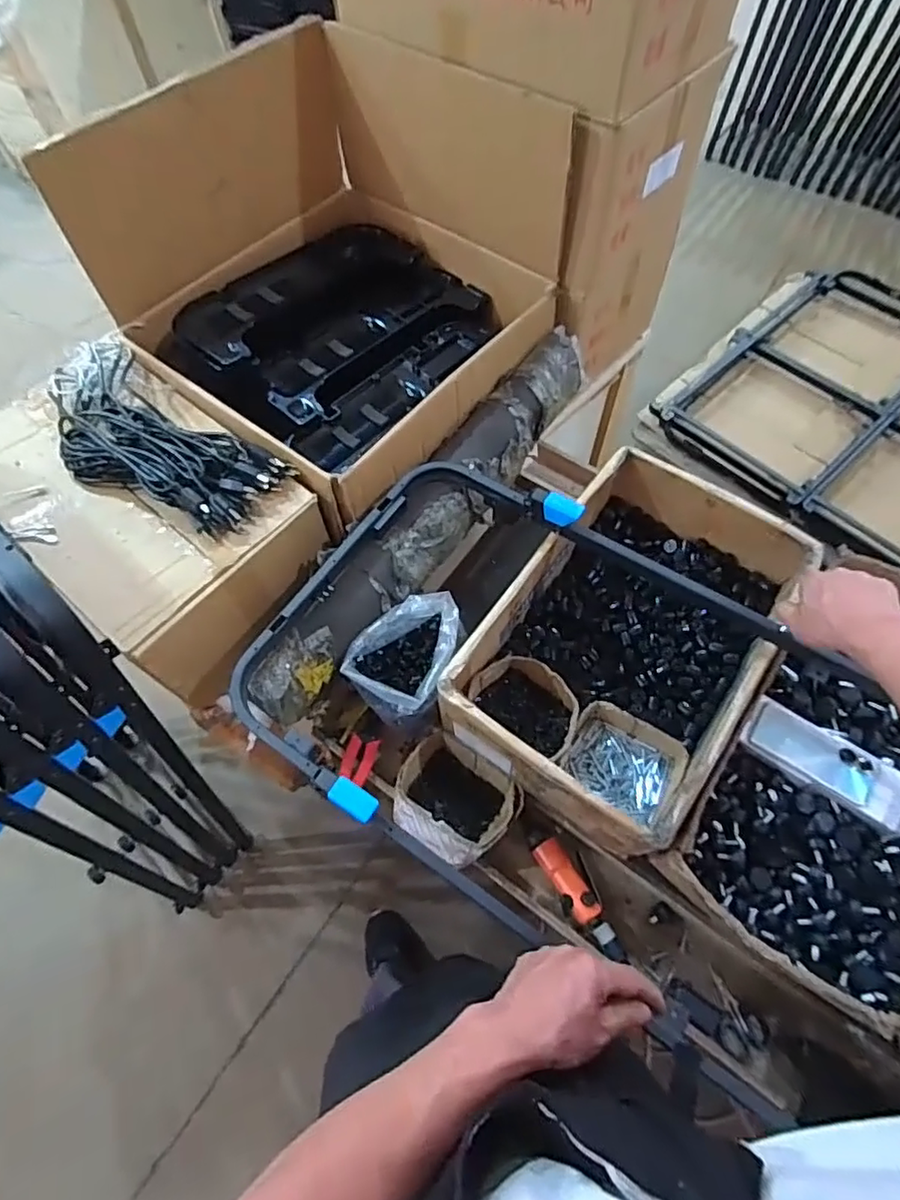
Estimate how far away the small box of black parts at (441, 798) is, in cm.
87.0
